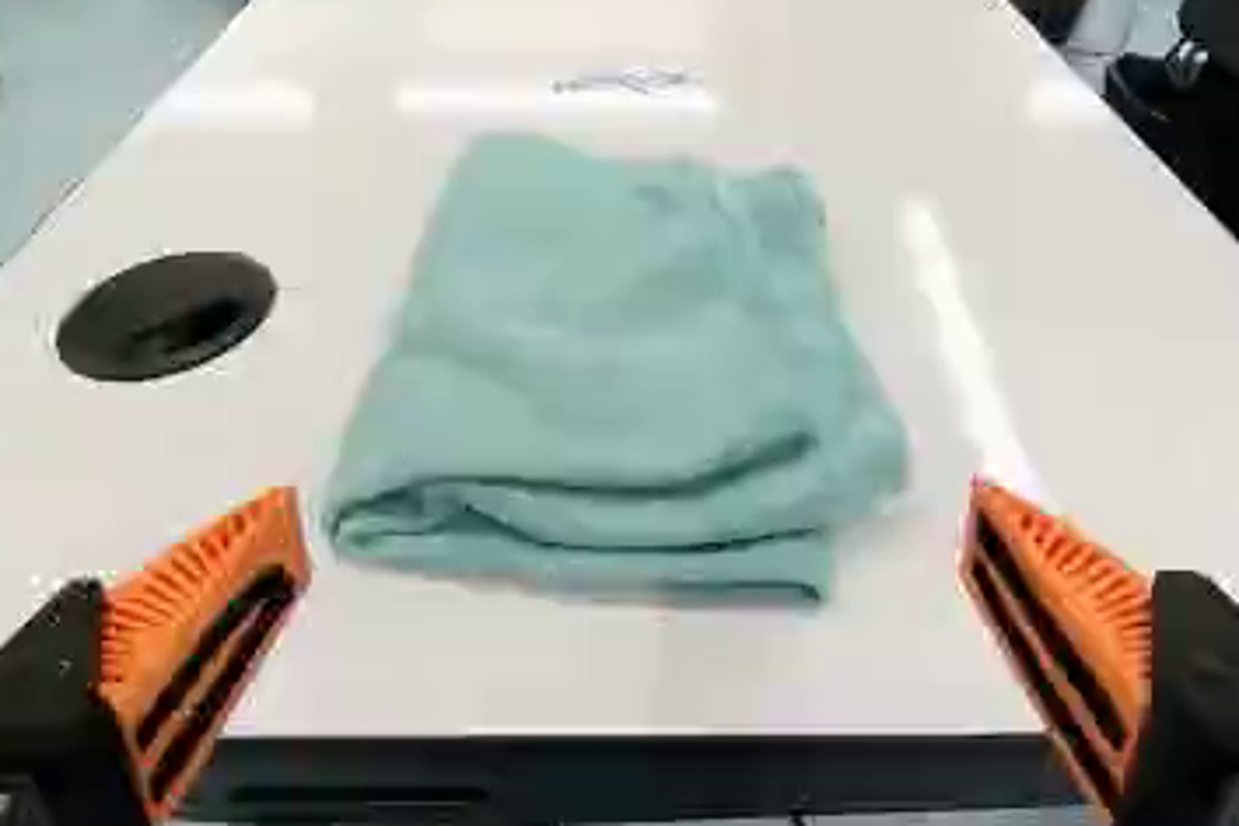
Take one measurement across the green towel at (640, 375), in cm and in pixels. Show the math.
Actual span ≈ 17.6 cm
Edge pixels: (389, 342), (895, 410)
Span in the image = √((895 − 389)² + (410 − 342)²) = 511 px
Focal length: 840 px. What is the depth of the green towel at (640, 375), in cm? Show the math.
Distance = focal length × actual span ÷ span in the image = 840 × 17.6 ÷ 511 = 28.9 cm
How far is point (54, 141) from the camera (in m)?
2.08
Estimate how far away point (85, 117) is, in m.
2.18
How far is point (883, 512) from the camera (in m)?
0.25
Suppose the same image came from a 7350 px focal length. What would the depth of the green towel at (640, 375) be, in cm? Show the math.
Distance = focal length × actual span ÷ span in the image = 7350 × 17.6 ÷ 511 = 253.2 cm
